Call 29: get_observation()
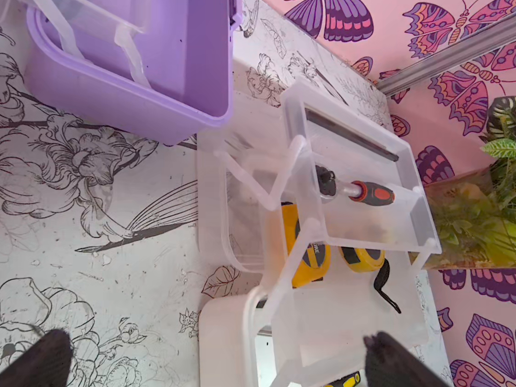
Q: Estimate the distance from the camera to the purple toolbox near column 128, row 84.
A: 190 mm, roughly.
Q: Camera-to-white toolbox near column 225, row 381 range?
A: I'd say 244 mm.
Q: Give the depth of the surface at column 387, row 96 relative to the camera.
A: 819 mm from the camera.
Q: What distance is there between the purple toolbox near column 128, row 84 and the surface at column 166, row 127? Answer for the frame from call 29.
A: Somewhere around 57 mm.
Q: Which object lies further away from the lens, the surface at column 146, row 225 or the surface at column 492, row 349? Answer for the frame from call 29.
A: The surface at column 492, row 349, I'd say.
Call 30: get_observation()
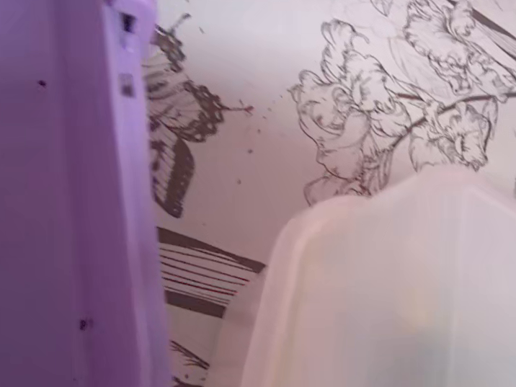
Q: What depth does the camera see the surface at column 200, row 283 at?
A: 210 mm.
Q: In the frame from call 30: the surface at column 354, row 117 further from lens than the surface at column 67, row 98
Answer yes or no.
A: yes
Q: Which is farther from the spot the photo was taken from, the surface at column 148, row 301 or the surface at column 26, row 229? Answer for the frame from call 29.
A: The farther one is the surface at column 148, row 301.
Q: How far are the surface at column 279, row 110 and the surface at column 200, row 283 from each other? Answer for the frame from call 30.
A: 95 mm or so.
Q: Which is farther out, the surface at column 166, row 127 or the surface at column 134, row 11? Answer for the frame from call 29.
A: That would be the surface at column 166, row 127.
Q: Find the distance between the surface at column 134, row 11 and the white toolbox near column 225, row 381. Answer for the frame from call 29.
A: Looks like 256 mm.
